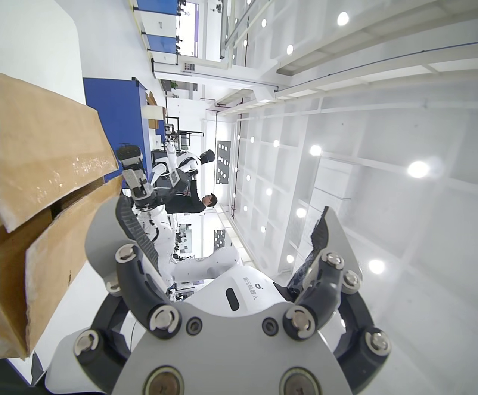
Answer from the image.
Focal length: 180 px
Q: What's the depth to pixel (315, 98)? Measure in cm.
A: 651.5 centimeters
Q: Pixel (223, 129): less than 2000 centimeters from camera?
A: Yes
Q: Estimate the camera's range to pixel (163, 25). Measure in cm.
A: 389.3 centimeters
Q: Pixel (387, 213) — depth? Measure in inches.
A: 186.5 inches
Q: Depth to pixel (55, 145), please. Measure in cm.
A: 21.6 centimeters
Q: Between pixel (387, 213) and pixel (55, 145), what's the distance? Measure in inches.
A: 250.9 inches
